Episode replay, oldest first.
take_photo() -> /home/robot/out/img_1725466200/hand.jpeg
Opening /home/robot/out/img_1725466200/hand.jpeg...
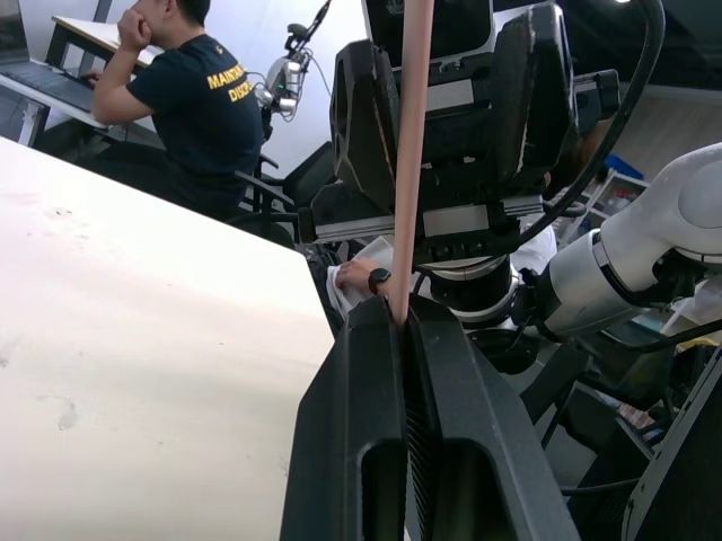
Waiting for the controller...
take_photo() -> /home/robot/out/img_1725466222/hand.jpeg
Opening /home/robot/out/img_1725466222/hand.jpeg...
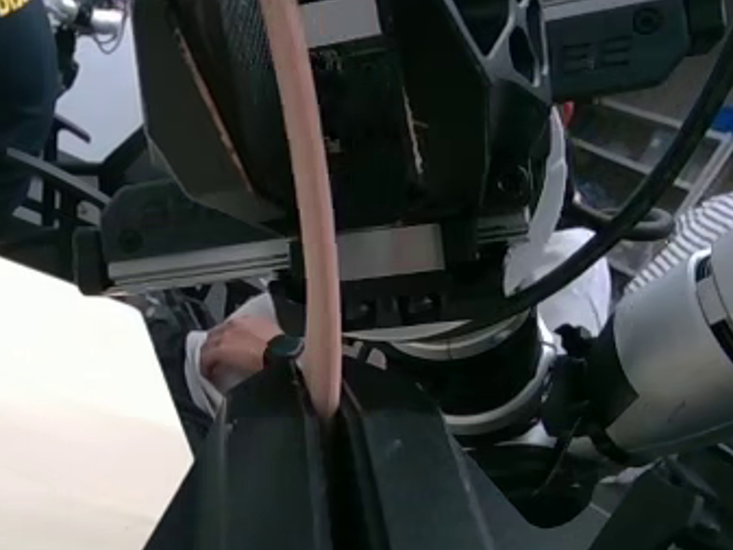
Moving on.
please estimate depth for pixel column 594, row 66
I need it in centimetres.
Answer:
19.5 centimeters
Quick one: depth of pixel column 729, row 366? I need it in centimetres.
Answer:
28.4 centimeters
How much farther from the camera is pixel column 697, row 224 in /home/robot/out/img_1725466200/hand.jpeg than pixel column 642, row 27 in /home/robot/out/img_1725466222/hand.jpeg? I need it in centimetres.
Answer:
3.2 centimeters
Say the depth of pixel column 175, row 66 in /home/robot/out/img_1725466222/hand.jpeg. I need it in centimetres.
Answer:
8.6 centimeters
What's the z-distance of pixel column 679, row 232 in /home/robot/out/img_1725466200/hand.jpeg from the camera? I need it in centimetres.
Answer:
23.6 centimeters
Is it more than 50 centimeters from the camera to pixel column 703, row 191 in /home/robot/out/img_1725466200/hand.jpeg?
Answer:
No
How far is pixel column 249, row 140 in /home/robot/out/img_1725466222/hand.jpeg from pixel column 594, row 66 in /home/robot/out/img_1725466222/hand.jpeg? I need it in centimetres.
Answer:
12.4 centimeters
